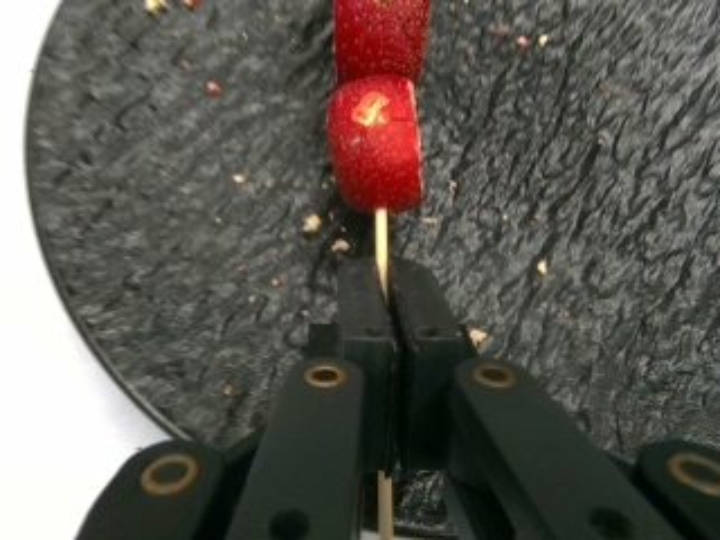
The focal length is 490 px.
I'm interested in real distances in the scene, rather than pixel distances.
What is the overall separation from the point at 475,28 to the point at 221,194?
9.5 centimetres

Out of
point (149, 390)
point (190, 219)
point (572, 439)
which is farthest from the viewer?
point (190, 219)

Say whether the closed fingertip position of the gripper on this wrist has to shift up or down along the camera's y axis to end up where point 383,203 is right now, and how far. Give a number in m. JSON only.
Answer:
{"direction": "up", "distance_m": 0.021}

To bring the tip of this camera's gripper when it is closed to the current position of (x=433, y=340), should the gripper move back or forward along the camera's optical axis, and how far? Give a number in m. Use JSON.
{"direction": "back", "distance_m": 0.038}

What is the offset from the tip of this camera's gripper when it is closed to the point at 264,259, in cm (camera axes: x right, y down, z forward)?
(-2.7, -1.0, 0.8)

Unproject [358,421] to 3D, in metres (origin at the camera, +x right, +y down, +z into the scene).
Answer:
(0.000, 0.019, 0.062)

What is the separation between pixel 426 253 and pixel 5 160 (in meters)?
0.122

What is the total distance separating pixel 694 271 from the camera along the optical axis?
0.429 ft

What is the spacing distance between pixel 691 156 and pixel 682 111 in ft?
0.048

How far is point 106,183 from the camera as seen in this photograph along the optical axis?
0.116 meters

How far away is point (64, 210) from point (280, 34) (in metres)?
0.079

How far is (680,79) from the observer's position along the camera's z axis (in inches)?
5.86

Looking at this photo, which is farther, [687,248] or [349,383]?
[687,248]

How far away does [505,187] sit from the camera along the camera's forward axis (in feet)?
0.456

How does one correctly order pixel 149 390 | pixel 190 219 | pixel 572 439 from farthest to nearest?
pixel 190 219 → pixel 149 390 → pixel 572 439

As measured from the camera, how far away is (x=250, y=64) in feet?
0.452

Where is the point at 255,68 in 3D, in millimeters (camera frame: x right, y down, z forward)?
(-30, -58, 138)

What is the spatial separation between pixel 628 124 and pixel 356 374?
4.85 inches

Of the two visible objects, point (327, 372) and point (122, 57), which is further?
point (122, 57)

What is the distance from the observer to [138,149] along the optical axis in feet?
0.399

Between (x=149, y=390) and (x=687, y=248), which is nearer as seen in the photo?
(x=149, y=390)

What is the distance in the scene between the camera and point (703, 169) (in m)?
0.141

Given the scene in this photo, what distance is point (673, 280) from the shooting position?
5.13 inches

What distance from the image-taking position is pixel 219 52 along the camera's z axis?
0.448ft

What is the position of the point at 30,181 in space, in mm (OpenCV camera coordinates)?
(-77, -21, 109)

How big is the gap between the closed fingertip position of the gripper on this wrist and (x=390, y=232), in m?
0.025

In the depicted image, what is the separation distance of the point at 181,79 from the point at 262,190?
39 mm
